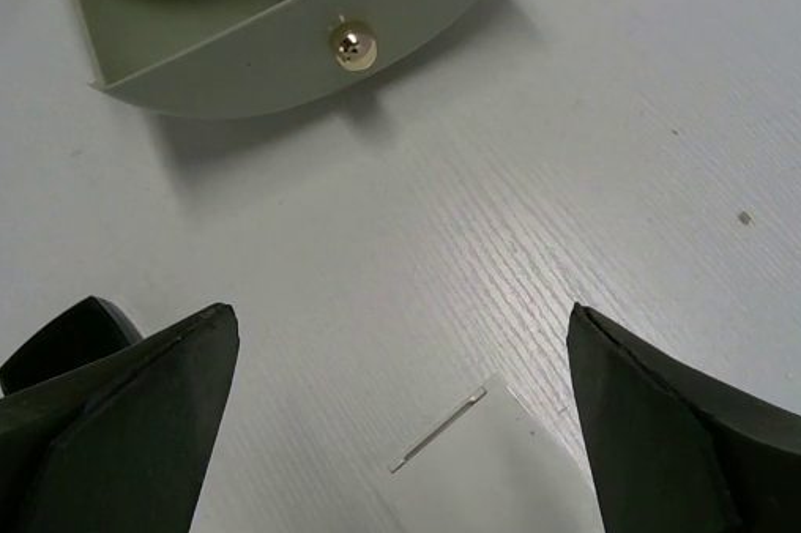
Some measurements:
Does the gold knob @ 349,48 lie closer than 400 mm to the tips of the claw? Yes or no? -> Yes.
